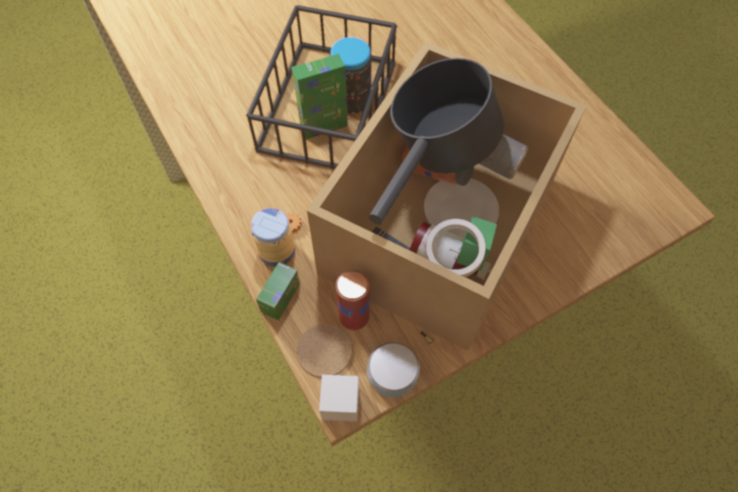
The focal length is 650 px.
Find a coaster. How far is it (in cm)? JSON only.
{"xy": [324, 350], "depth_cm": 109.8}
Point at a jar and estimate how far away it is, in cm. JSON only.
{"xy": [273, 237], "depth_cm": 108.8}
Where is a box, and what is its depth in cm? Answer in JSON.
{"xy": [321, 94], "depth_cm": 121.8}
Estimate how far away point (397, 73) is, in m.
1.40
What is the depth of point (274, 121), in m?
1.19
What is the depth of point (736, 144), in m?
2.49
